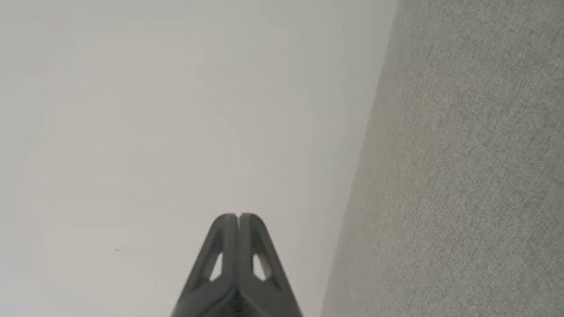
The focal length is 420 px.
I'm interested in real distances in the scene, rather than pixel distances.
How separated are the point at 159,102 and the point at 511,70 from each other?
43.0 centimetres

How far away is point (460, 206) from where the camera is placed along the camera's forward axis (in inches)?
8.85

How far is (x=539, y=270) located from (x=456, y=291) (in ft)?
0.202

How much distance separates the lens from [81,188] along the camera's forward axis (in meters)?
0.566

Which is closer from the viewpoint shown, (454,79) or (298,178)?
(454,79)

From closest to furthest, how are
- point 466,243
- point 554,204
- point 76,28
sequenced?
1. point 554,204
2. point 466,243
3. point 76,28

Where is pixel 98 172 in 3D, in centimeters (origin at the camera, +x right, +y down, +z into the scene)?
(-25.7, 2.1, 55.9)

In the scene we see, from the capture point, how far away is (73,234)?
1.961 ft

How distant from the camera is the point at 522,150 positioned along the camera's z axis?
181 millimetres

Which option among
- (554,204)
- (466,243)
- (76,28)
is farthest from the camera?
(76,28)

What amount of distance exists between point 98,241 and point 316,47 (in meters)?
0.426

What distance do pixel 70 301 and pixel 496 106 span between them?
2.247ft

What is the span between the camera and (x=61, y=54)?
0.488m

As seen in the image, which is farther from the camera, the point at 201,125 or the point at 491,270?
the point at 201,125

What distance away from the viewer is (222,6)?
0.504 meters

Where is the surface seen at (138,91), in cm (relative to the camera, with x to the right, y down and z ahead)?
(-18.6, -8.6, 52.0)

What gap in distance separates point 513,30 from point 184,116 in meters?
0.422

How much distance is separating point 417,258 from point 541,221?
109 mm

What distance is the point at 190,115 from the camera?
0.544m

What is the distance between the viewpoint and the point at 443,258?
23.9 centimetres

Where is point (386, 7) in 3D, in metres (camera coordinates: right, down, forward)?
(0.132, -0.192, 0.544)

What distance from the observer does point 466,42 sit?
22.3 centimetres

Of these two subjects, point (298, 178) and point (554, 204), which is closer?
point (554, 204)
